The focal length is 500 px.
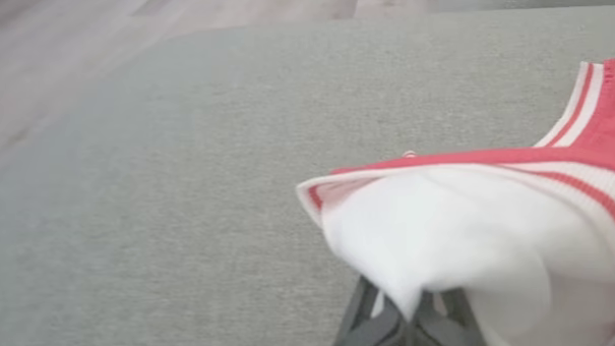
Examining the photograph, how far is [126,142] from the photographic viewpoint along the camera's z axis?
1.070ft

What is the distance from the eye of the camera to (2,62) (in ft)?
5.130

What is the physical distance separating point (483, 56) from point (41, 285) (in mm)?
283

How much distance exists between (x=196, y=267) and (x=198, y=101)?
0.156 meters

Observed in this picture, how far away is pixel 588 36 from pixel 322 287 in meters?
0.276

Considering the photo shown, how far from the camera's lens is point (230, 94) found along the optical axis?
13.80 inches

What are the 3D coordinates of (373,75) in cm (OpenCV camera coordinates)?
(4.4, -6.5, 33.2)

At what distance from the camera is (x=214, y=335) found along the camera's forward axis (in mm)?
194

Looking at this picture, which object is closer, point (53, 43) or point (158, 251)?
point (158, 251)

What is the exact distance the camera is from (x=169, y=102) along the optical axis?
0.360m

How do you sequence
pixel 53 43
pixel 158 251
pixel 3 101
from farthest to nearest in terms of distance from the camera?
pixel 53 43 → pixel 3 101 → pixel 158 251

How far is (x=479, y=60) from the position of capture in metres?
0.324

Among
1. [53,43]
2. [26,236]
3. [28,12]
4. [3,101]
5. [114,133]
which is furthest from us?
[28,12]

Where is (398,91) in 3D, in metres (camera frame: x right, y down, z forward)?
(0.057, -0.051, 0.309)

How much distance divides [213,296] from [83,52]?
4.976ft

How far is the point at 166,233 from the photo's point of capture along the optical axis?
244mm

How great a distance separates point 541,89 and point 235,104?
191 millimetres

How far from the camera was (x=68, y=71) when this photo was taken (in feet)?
4.738

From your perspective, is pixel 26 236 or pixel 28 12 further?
pixel 28 12

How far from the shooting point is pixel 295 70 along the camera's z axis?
1.190 feet

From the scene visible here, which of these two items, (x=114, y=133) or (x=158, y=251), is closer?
(x=158, y=251)

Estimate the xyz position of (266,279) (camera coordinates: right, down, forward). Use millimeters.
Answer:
(-16, 44, 209)

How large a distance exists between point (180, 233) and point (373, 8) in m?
1.445
